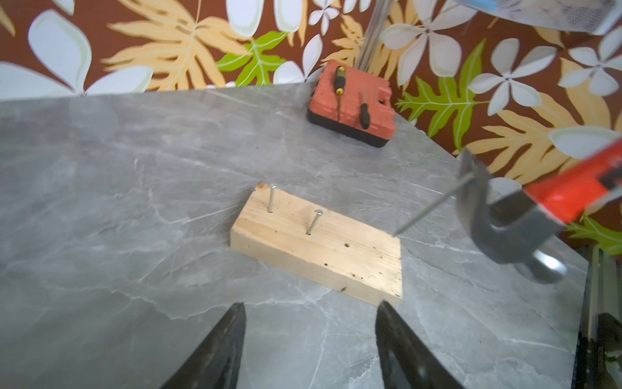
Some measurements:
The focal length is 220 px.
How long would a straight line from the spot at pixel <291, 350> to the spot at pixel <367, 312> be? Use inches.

The estimated distance from the spot at pixel <367, 312> to the spot at pixel <291, 350> is 3.8 inches.

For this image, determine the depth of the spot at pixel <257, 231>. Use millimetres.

The camera sees the spot at pixel <257, 231> at a depth of 244 millimetres.

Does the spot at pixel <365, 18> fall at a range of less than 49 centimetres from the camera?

nope

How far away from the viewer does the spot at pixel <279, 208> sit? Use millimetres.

The spot at pixel <279, 208> sits 273 millimetres from the camera.

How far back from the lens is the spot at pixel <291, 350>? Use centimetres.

Relative to the camera, the spot at pixel <291, 350> sits at a depth of 21.7 centimetres.

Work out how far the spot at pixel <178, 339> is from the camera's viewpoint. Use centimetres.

Along the camera's viewing axis, the spot at pixel <178, 339> is 20.0 centimetres out.

